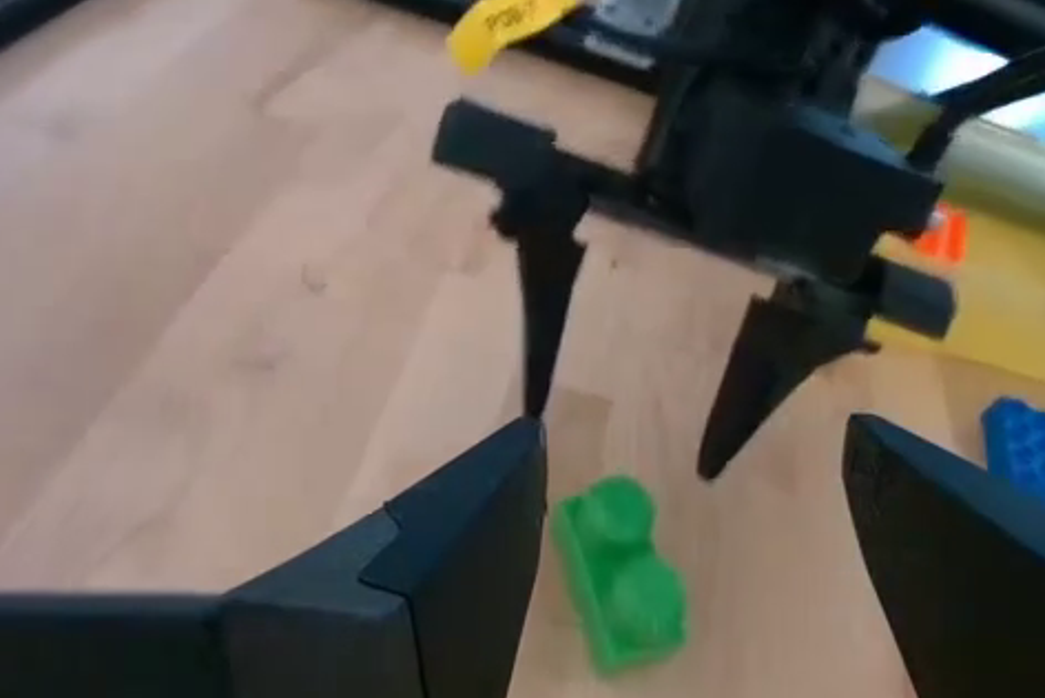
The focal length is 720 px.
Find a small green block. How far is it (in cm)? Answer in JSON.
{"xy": [627, 586], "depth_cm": 24.5}
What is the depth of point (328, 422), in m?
0.285
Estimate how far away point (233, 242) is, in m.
0.328
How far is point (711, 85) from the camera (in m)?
0.218
